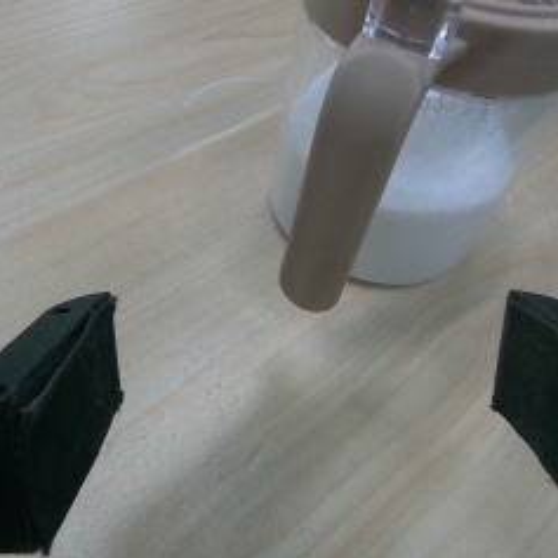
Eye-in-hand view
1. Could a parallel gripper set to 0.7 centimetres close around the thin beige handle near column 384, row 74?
Nope
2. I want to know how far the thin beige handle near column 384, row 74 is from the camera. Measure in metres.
Roughly 0.097 metres
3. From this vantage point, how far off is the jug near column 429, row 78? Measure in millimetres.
Roughly 99 millimetres
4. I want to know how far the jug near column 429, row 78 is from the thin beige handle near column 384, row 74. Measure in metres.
Roughly 0.009 metres
